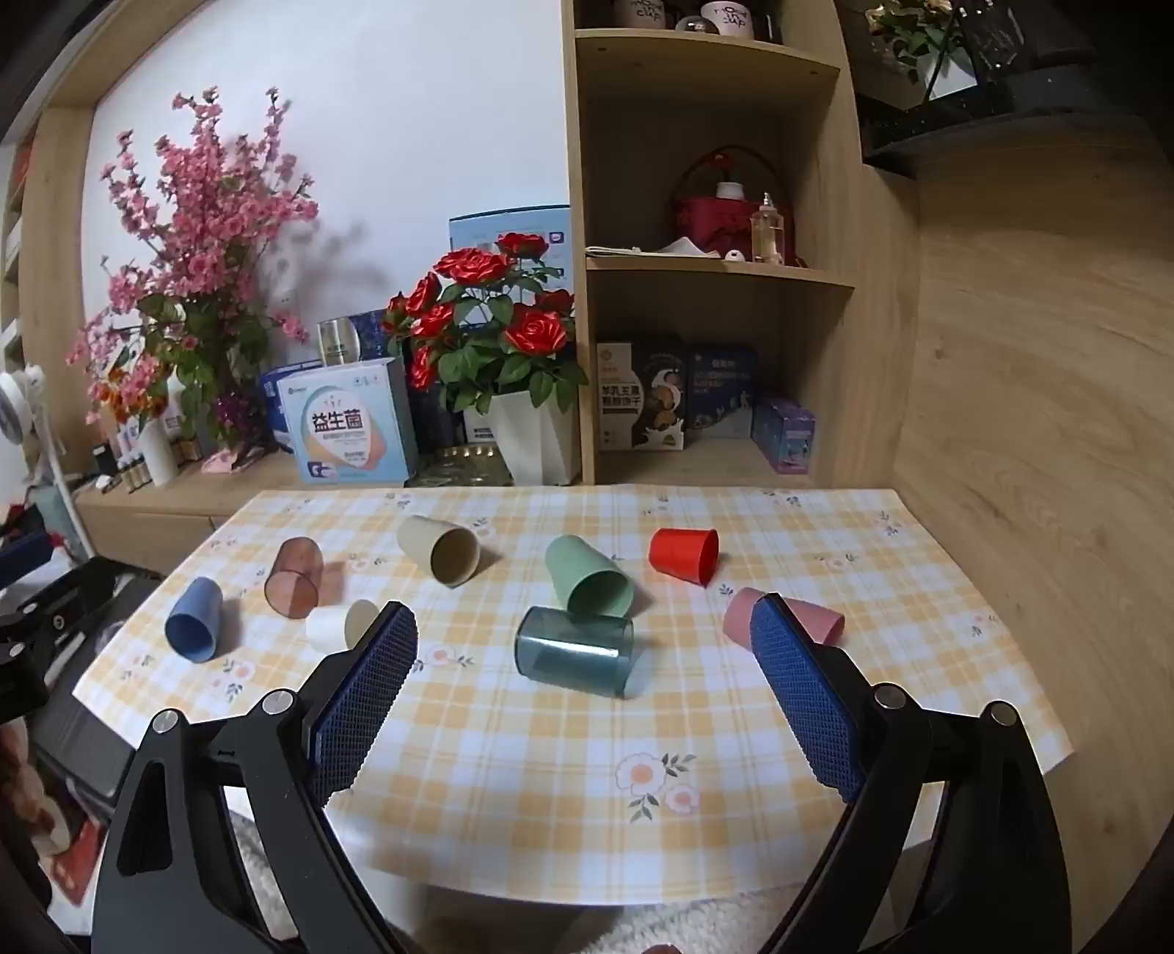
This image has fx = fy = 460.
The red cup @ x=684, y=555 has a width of 5.8 centimeters.
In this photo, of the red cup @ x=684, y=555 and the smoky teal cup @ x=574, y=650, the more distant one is the red cup.
